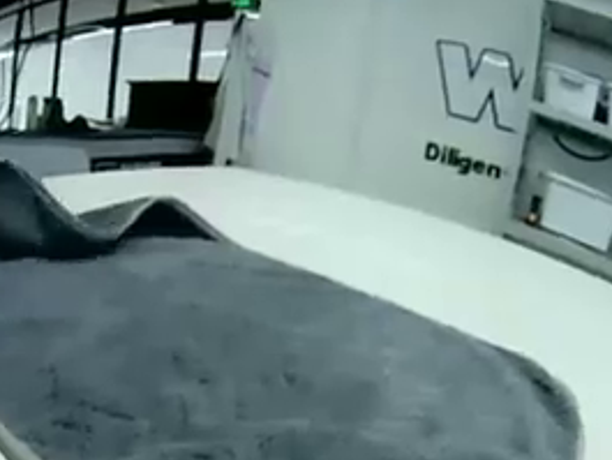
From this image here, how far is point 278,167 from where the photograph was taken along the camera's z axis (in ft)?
10.095

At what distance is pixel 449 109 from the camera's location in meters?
2.738

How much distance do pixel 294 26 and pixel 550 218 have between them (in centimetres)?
184.9

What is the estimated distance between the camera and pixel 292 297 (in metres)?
0.390

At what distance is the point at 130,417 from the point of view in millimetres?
199

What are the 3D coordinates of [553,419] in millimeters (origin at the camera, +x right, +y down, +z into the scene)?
(167, 108, 273)

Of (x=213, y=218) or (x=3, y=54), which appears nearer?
(x=213, y=218)

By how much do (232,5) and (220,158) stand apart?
176.5cm

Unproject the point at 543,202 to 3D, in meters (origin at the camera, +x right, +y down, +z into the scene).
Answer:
(1.155, -0.205, 2.190)

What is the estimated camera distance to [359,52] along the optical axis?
2.860 metres

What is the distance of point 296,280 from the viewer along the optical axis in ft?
1.420

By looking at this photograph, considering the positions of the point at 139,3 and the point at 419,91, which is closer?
the point at 419,91

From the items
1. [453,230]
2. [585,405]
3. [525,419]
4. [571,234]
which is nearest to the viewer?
[525,419]

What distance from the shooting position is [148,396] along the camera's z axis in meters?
0.218

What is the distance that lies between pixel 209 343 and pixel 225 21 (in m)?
4.058

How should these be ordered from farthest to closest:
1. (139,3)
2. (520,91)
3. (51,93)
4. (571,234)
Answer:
1. (51,93)
2. (139,3)
3. (520,91)
4. (571,234)

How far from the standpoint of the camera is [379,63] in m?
2.838

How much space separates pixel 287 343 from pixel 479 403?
0.128m

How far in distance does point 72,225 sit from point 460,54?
2.758 m

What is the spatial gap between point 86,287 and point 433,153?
268.0 cm

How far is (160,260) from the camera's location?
427 millimetres

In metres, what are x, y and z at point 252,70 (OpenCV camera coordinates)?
(-0.280, -0.992, 2.882)

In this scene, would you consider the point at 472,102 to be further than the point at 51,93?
No
